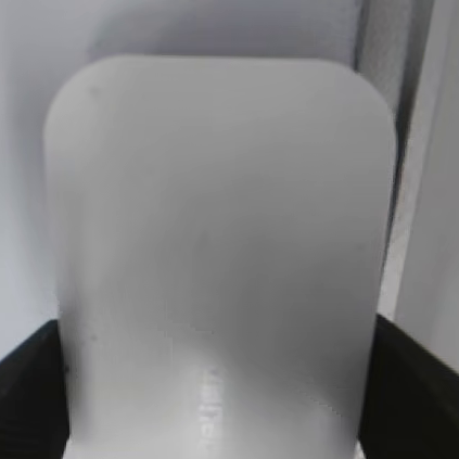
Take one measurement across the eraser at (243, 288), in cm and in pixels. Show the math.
Actual size ≈ 5.9 cm
Opposite edges: (59, 288), (379, 288)
Apparent size = 379 − 59 = 320 px
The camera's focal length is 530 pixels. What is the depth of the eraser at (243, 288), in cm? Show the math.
Distance = focal length × actual size / apparent size = 530 × 5.9 / 320 = 9.8 cm
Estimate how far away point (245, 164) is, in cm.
9.0
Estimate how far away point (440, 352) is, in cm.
14.8
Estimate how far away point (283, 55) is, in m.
0.121
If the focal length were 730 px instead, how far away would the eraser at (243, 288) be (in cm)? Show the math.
Distance = focal length × actual size / apparent size = 730 × 5.9 / 320 = 13.5 cm
